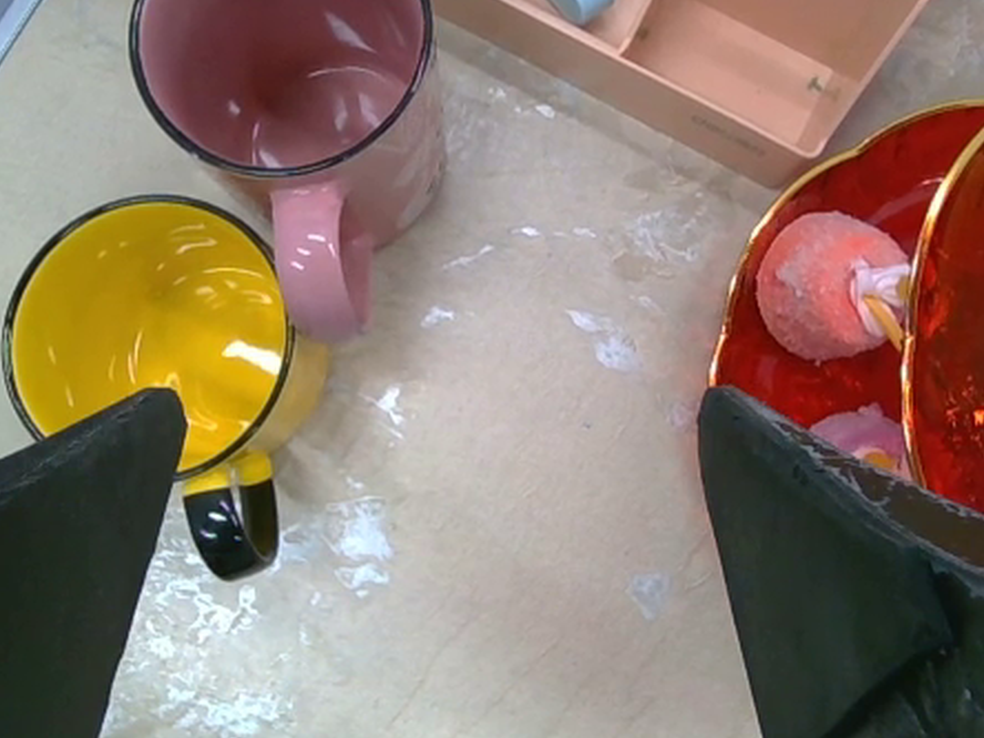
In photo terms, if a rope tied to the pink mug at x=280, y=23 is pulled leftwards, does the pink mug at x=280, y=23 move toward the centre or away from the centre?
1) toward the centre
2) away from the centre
2
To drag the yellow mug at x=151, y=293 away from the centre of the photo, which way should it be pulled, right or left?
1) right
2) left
2
